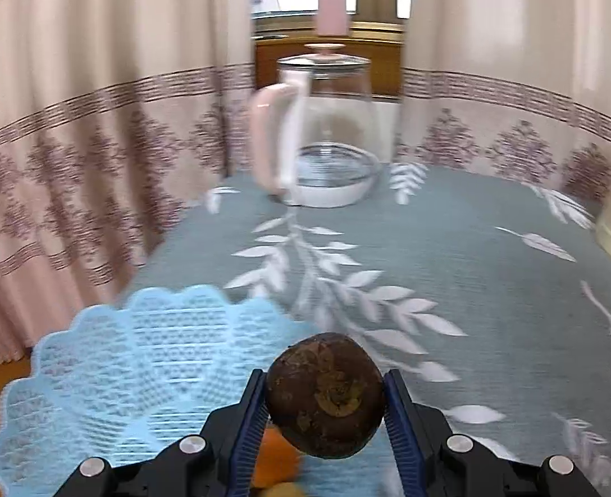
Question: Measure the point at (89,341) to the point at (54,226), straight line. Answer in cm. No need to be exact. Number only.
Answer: 82

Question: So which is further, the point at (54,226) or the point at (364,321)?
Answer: point at (54,226)

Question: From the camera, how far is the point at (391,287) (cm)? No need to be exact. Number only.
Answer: 31

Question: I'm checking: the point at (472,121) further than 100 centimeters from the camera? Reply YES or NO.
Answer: NO

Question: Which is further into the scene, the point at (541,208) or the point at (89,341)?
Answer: point at (541,208)

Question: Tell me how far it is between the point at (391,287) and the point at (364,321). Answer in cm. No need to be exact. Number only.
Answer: 5

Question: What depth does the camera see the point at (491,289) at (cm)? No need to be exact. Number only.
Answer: 30

